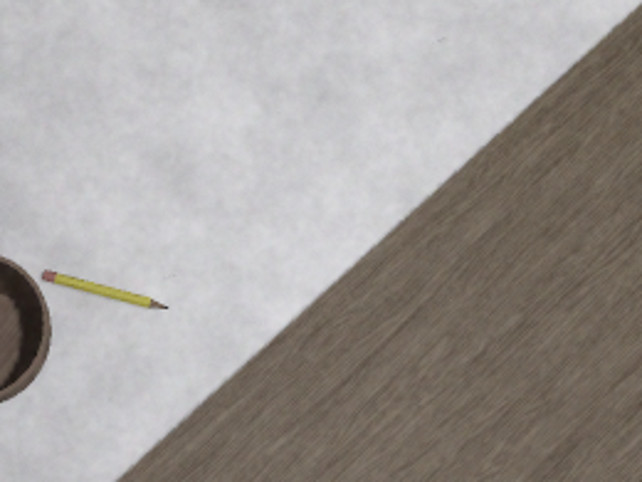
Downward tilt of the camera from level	76 degrees
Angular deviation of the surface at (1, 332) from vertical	90 degrees
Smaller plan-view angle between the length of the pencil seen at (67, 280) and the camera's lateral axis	14 degrees
